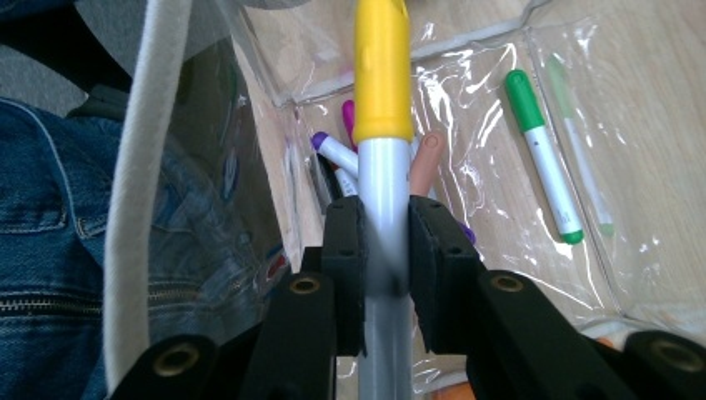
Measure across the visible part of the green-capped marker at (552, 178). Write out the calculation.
Actual span ≈ 13.4 cm
Opposite edges: (511, 70), (576, 242)
Span in pixels = √((576 − 511)² + (242 − 70)²) = 184 px
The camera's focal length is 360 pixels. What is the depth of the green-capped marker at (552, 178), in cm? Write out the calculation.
Depth = focal length × actual span ÷ span in pixels = 360 × 13.4 ÷ 184 = 26.2 cm
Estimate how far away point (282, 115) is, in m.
0.288
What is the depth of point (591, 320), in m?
0.265
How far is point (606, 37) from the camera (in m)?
0.279
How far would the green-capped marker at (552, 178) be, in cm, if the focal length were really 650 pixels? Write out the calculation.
Depth = focal length × actual span ÷ span in pixels = 650 × 13.4 ÷ 184 = 47.3 cm
